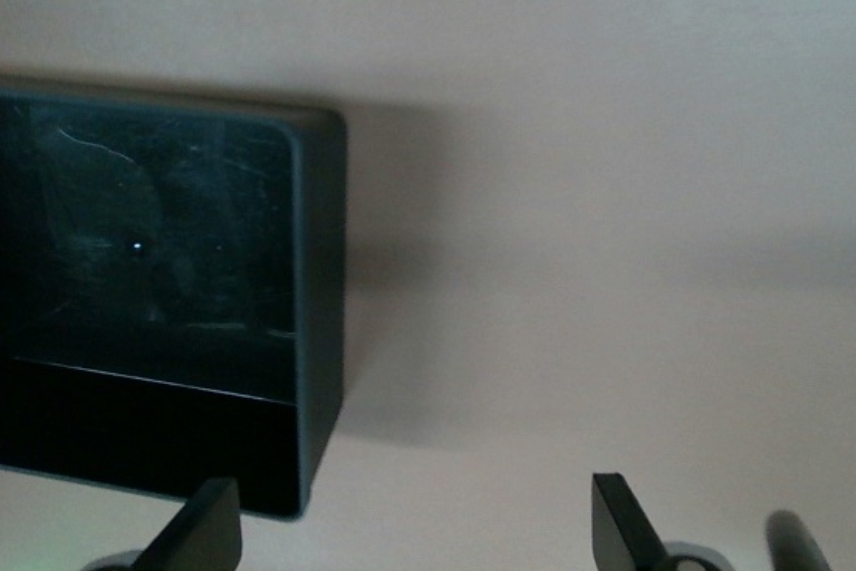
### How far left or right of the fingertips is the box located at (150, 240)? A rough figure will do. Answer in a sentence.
The lateral shift required before the jaws line up with the box located at (150, 240) is 195 mm left.

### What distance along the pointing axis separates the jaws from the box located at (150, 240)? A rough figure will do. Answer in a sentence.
Looking down the gripper's axis, the fingertips are behind the box located at (150, 240) by 251 mm.

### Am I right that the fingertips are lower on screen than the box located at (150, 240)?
Yes.

